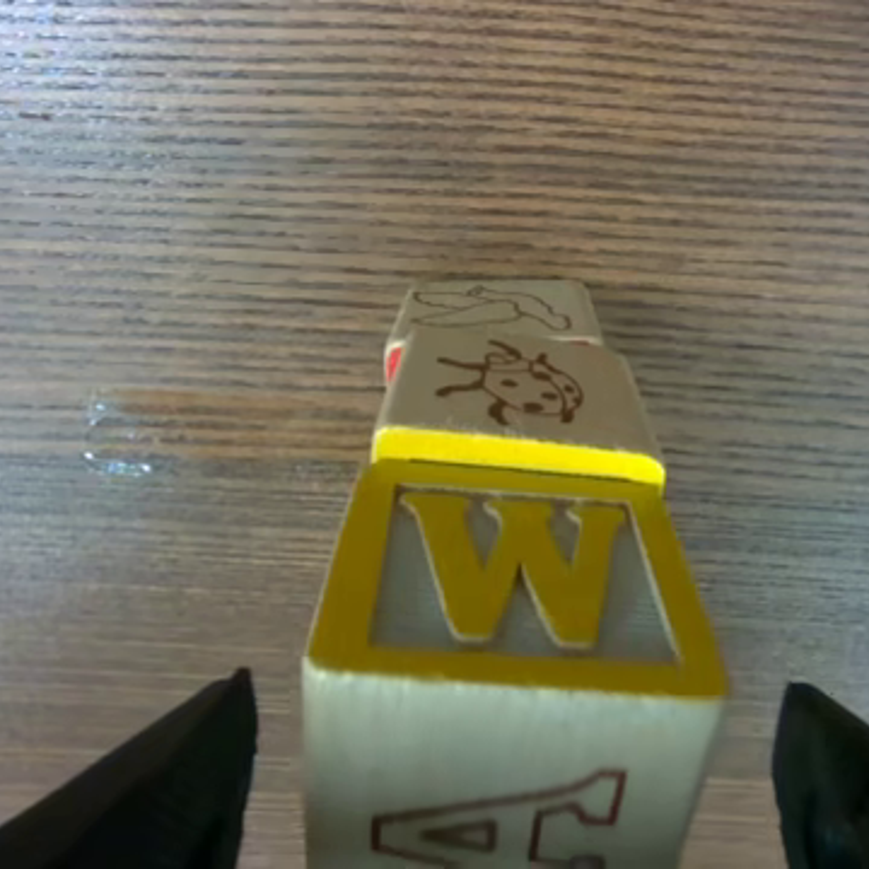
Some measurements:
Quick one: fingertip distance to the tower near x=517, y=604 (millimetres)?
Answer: 37
